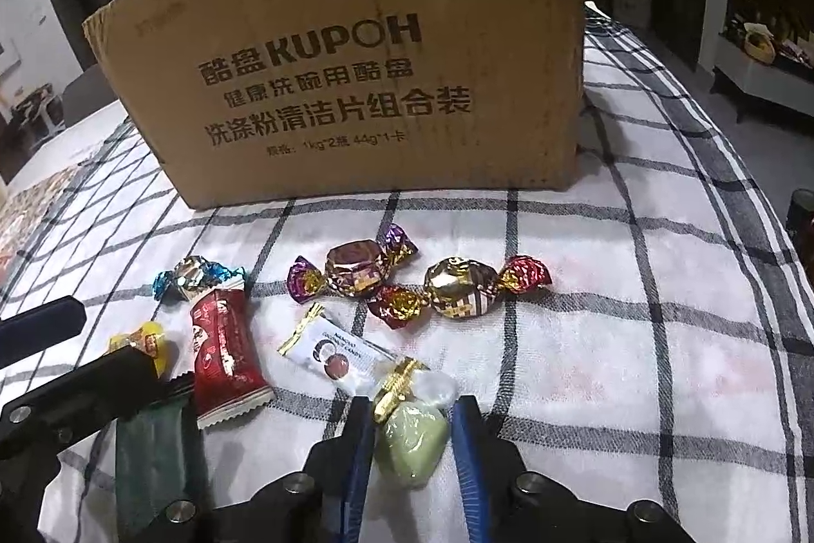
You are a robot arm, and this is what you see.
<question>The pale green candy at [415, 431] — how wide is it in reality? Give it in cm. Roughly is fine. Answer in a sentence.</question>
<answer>The width across the pale green candy at [415, 431] works out to 2 centimetres.</answer>
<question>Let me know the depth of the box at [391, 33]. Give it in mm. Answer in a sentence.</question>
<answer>In camera coordinates, the box at [391, 33] has a depth of 127 millimetres.</answer>
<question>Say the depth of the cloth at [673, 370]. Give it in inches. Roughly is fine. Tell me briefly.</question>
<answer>The cloth at [673, 370] sits 5 inches from the camera.</answer>
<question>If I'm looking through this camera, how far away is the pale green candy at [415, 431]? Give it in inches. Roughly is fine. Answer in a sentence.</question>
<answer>Measured from the camera, the pale green candy at [415, 431] is 5 inches away.</answer>
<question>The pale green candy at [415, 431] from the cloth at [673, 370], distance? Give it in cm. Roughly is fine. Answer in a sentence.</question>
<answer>The vector from the pale green candy at [415, 431] to the cloth at [673, 370] has a length of 10 centimetres.</answer>
